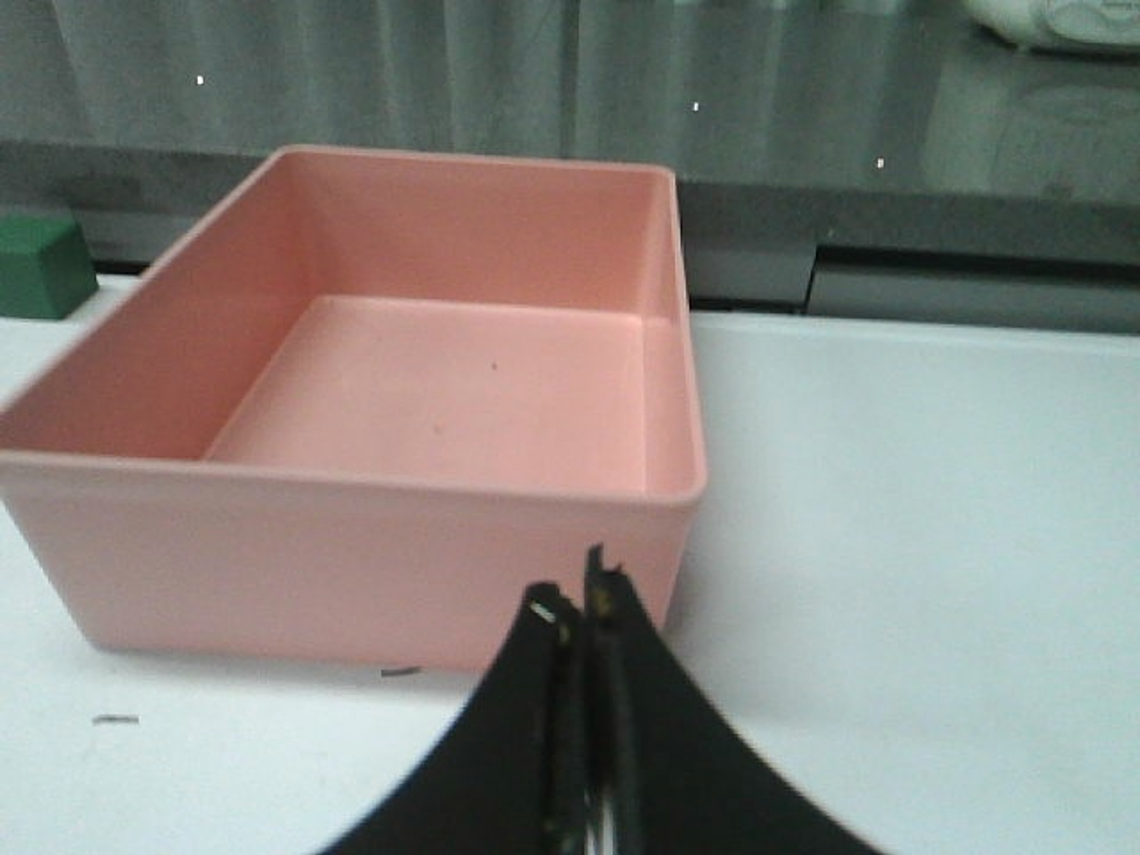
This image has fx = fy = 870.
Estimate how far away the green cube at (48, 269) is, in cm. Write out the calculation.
Actual size ≈ 6.4 cm
Edges: (48, 218), (48, 317)
Size in pixels = 317 − 218 = 99 px
Depth = focal length × actual size ÷ size in pixels = 870 × 6.4 ÷ 99 = 56.2 cm
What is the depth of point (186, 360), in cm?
41.9
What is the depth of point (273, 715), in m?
0.320
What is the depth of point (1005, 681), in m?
0.346
